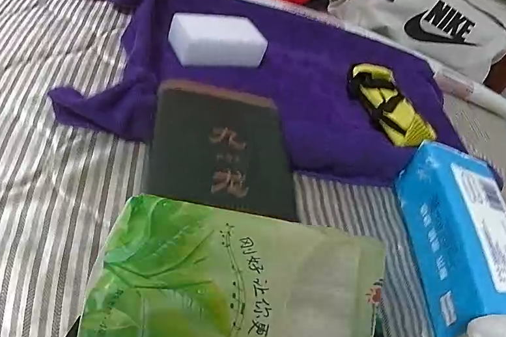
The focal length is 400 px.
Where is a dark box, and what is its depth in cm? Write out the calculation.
Pixel: (221, 153)
Edges: (153, 135), (290, 161)
Apparent size = sqrt((290 - 153)**2 + (161 - 135)**2) = 139 px
Physical size ~ 7.7 cm
Distance from the camera = focal length * physical size / apparent size = 400 * 7.7 / 139 = 22.2 cm
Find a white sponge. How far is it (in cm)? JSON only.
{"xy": [217, 40], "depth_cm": 33.2}
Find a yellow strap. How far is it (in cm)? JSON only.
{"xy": [387, 101], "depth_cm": 38.0}
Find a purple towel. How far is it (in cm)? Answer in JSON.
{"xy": [295, 79], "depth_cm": 38.3}
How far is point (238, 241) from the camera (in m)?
0.100
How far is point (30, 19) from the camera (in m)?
0.337
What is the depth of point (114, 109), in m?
0.255
